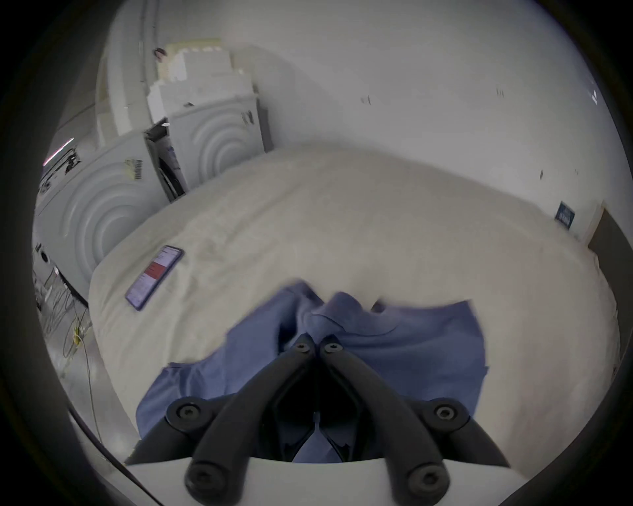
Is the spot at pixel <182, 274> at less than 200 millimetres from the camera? No
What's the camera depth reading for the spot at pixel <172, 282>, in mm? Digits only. 275
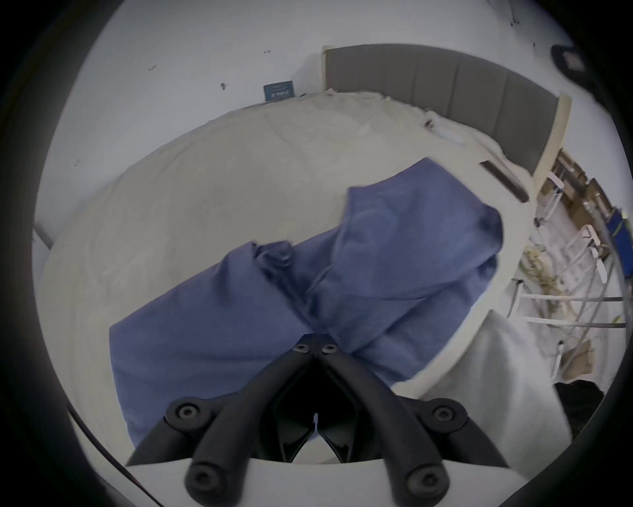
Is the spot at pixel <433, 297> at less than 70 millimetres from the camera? No
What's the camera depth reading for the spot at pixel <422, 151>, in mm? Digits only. 303
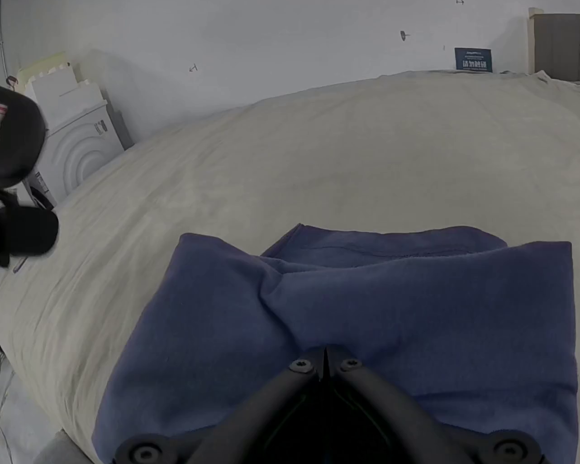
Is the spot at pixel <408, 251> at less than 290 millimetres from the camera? Yes
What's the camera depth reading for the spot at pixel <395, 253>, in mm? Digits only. 155
